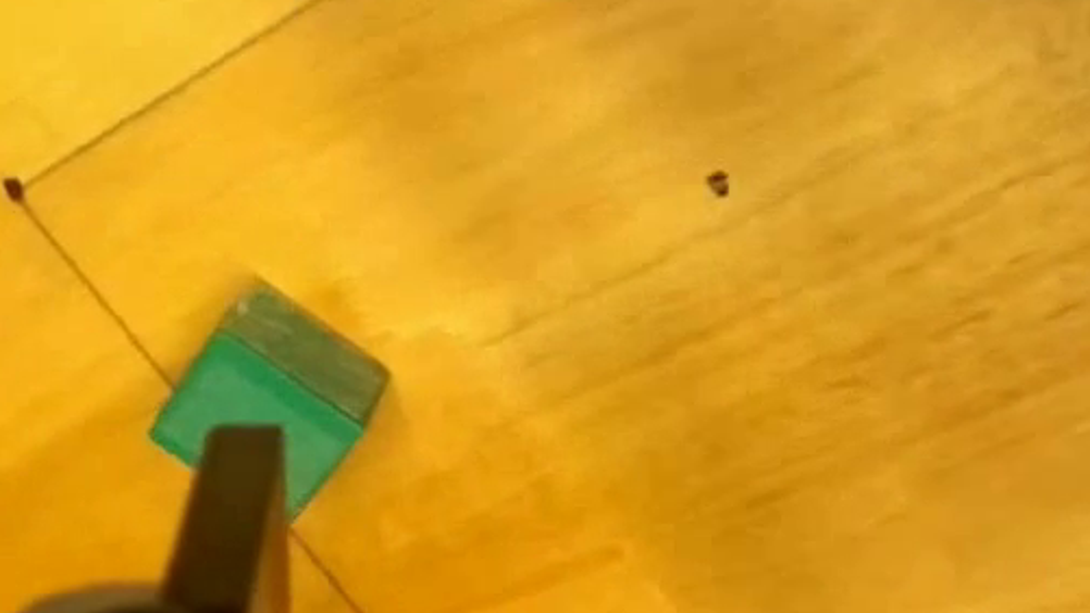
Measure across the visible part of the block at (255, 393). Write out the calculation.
True span: about 4.2 cm
Edge pixels: (195, 352), (347, 458)
Span in the image = sqrt((347 - 195)^2 + (458 - 352)^2) = 185 px
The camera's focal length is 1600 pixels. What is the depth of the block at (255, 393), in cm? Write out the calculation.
Depth = focal length * true span / span in the image = 1600 * 4.2 / 185 = 36.3 cm
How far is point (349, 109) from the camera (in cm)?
35.3
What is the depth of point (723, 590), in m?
0.391
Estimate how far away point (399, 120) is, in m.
0.352
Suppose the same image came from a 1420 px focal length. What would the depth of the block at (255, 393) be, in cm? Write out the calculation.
Depth = focal length * true span / span in the image = 1420 * 4.2 / 185 = 32.2 cm
